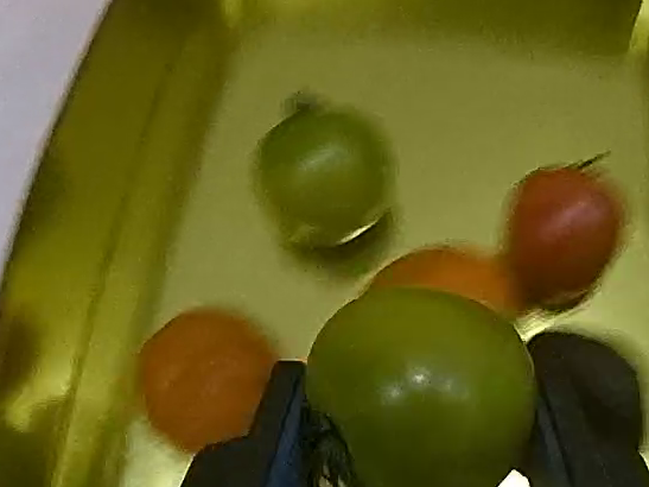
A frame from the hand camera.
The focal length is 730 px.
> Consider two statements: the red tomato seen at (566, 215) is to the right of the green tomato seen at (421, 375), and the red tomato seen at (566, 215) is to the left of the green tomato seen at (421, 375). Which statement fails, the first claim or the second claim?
The second claim
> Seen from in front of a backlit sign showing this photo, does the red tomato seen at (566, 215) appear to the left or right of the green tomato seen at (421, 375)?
Right
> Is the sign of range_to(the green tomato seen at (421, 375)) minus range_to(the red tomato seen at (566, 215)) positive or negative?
Negative
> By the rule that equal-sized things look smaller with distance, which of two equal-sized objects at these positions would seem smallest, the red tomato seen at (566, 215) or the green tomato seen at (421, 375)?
The red tomato
